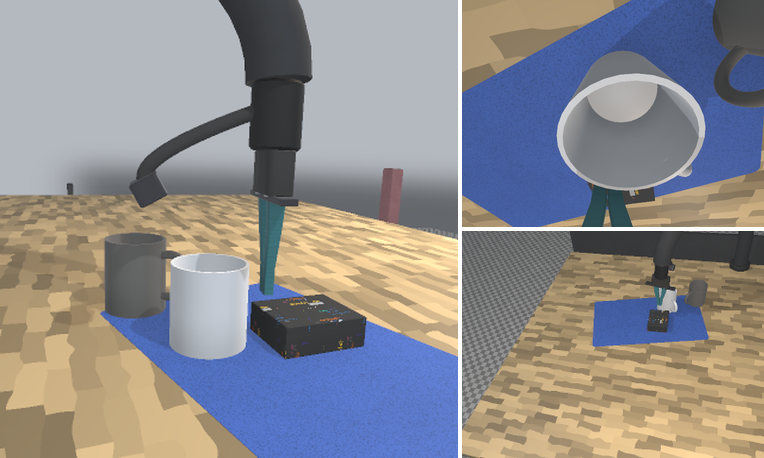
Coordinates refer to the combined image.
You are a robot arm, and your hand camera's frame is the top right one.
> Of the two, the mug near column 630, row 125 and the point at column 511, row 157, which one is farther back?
the point at column 511, row 157
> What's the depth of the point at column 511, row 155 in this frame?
around 0.195 meters
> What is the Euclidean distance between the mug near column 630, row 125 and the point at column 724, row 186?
around 0.200 meters
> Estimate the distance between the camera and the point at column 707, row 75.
around 0.143 meters
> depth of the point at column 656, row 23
around 0.122 meters
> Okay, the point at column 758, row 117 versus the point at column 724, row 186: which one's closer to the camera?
the point at column 758, row 117
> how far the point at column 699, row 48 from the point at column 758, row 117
around 0.115 meters
